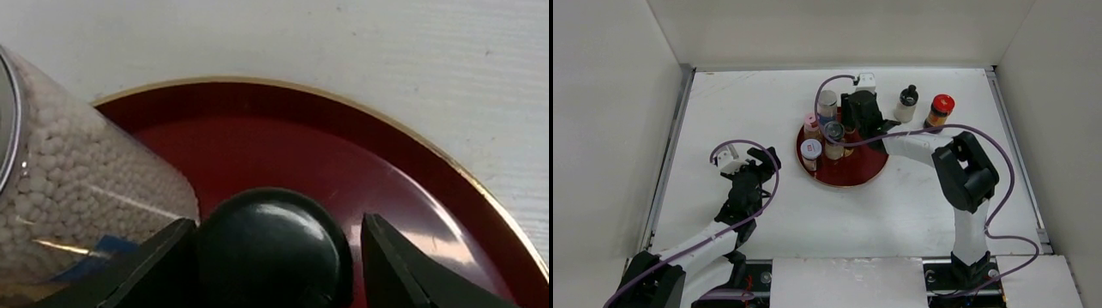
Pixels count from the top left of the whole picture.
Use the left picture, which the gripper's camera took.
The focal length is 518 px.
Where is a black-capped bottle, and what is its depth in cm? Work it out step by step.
Pixel: (274, 277)
Endpoints: (195, 271), (351, 271)
Span in pixels = 351 − 195 = 156 px
Physical span ≈ 3.8 cm
Depth = focal length × physical span / span in pixels = 518 × 3.8 / 156 = 12.6 cm
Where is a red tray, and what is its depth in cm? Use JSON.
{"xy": [464, 198], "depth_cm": 21.6}
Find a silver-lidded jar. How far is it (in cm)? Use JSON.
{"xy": [7, 159], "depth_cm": 10.2}
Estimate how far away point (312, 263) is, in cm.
12.4
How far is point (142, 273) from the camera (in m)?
0.10
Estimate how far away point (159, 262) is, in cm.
11.1
